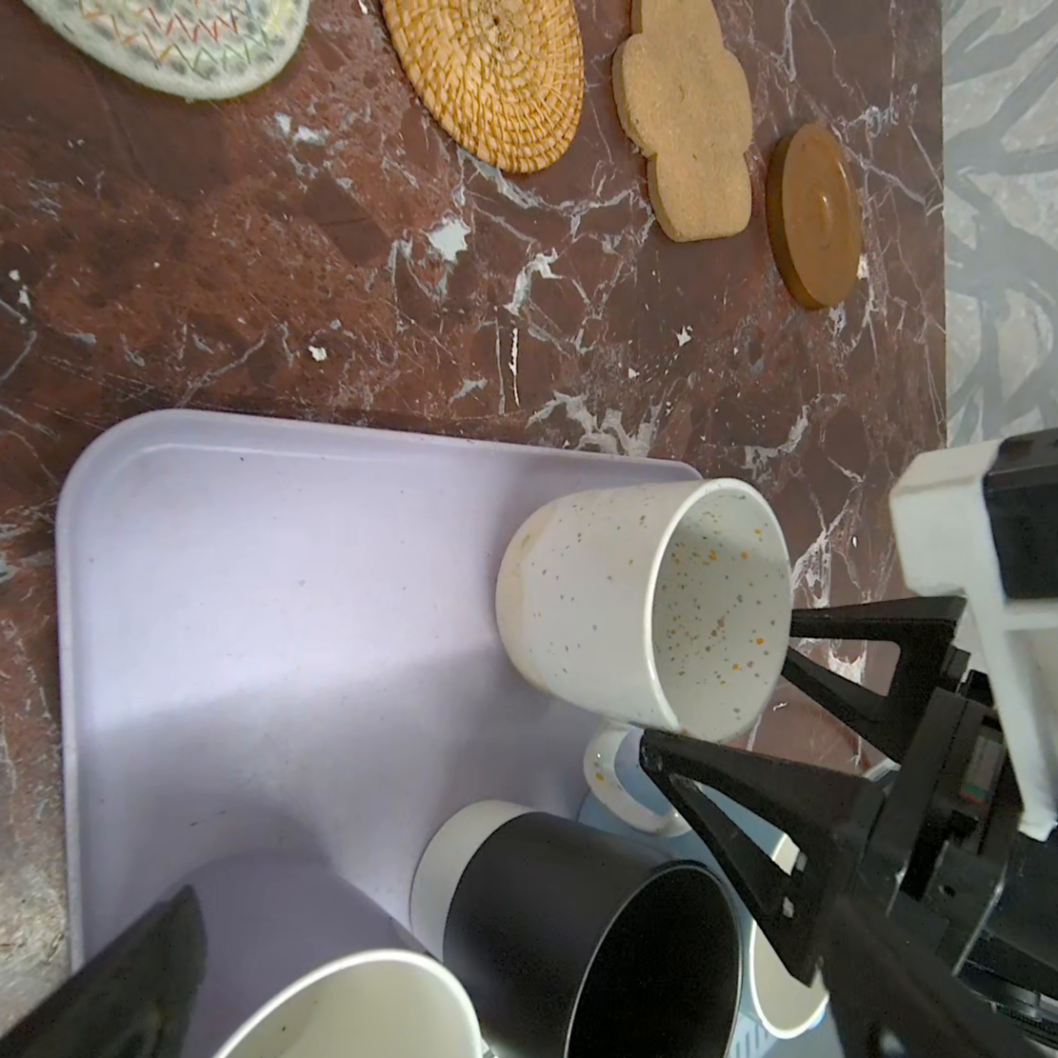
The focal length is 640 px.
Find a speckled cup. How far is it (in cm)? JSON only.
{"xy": [640, 603], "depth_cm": 21.0}
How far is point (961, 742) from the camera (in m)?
0.18
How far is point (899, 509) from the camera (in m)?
0.16
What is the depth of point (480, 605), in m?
0.28
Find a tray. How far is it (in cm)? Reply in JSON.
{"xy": [242, 595], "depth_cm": 21.8}
